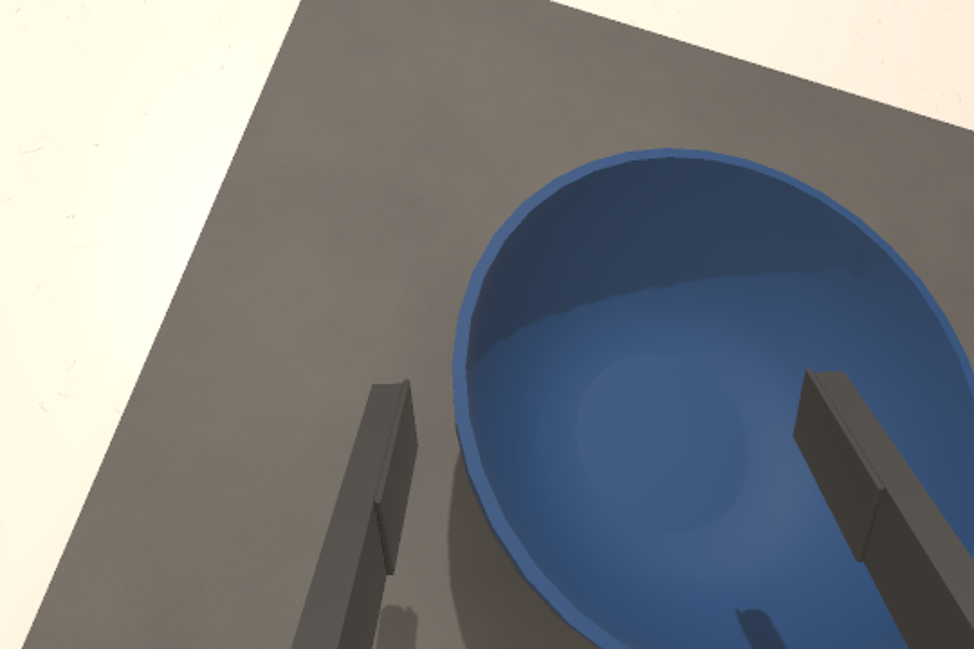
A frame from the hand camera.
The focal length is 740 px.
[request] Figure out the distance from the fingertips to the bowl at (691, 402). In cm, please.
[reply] Roughly 8.4 cm.
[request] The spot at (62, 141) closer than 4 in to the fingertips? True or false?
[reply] False.
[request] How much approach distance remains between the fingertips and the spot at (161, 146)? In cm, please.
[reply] Roughly 10.4 cm.
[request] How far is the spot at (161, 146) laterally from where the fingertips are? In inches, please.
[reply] Maybe 5.0 in to the left.
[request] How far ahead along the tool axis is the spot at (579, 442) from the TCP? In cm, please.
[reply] 4.6 cm from the fingertips.
